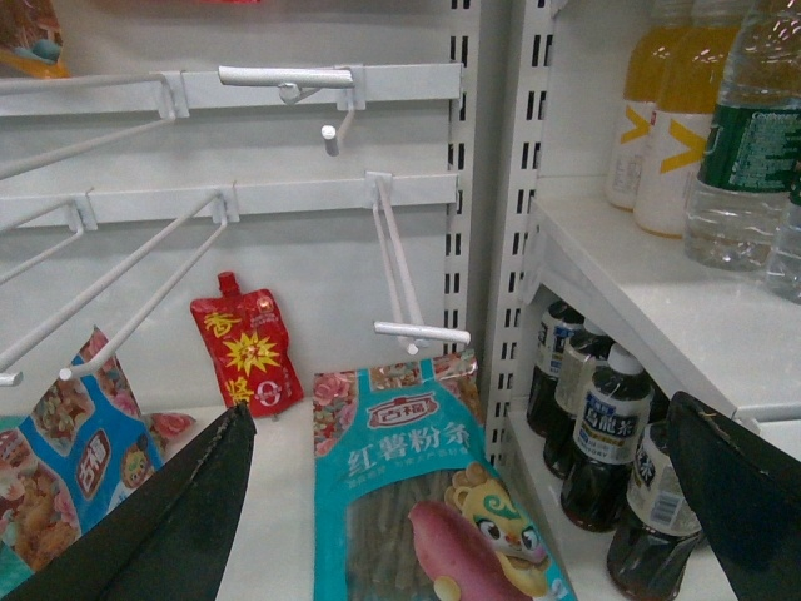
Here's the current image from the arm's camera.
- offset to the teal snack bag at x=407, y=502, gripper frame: Left 0.013 meters / down 0.295 meters / forward 0.220 meters.
